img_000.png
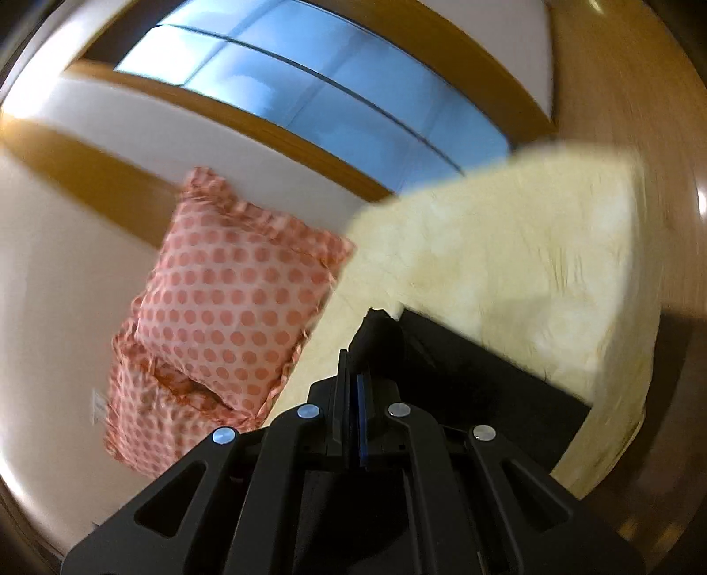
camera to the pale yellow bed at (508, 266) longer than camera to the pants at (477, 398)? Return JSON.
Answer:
{"answer": true}
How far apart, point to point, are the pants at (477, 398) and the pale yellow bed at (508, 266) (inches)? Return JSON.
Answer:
{"answer_in": 3.1}
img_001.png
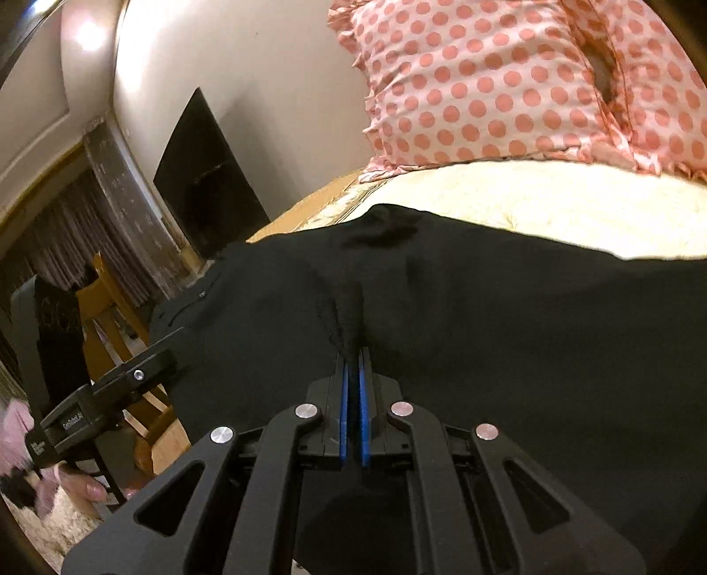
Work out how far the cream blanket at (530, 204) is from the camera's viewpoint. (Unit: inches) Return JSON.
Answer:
{"answer_in": 8.4}
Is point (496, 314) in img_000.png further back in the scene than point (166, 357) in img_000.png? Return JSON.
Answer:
{"answer": false}
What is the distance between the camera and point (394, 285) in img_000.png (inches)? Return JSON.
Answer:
{"answer_in": 10.5}
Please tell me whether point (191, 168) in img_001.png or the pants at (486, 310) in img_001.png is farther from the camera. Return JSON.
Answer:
{"answer": "point (191, 168) in img_001.png"}
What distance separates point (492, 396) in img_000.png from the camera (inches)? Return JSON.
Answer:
{"answer_in": 4.5}
